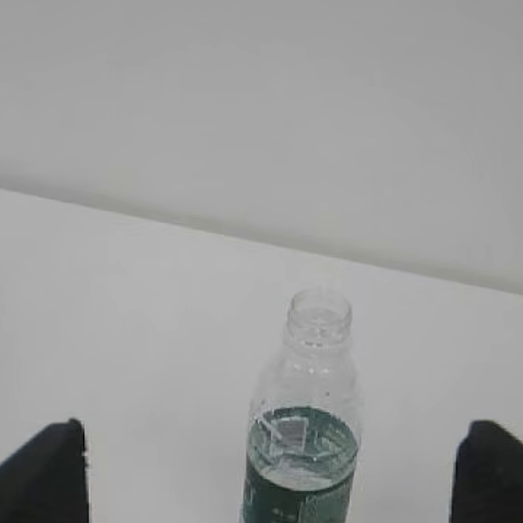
**Question:** Is the bottle located at (305, 418) left or right of the gripper, and by how much?
**Answer:** 0.8 inches right, roughly.

**Question:** In 3D, how far are the fingertips from the green label located at (292, 520)?
**Answer:** That's about 10.4 inches.

**Question:** Along the approach axis, how far is the bottle located at (305, 418) ahead of the jaws?
**Answer:** Something like 7.4 inches.

